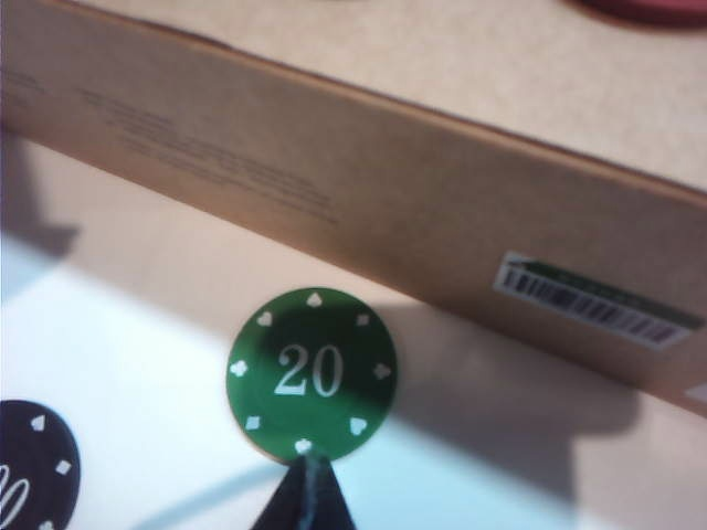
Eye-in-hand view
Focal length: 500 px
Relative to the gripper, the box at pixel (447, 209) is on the right.
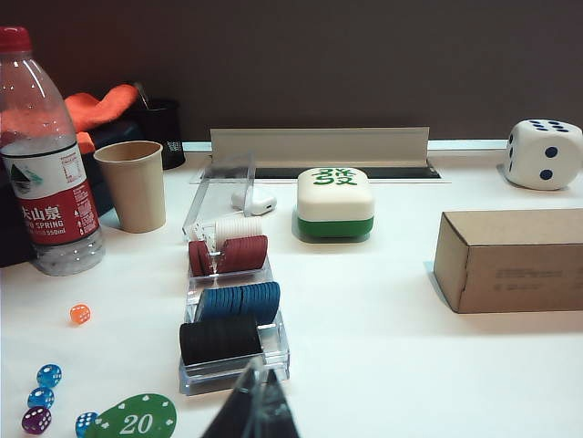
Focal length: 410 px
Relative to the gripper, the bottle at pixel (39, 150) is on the left.
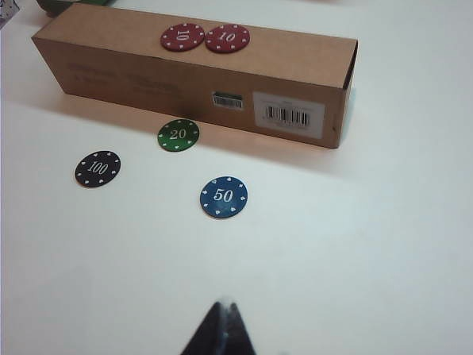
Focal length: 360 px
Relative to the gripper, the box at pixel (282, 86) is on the right.
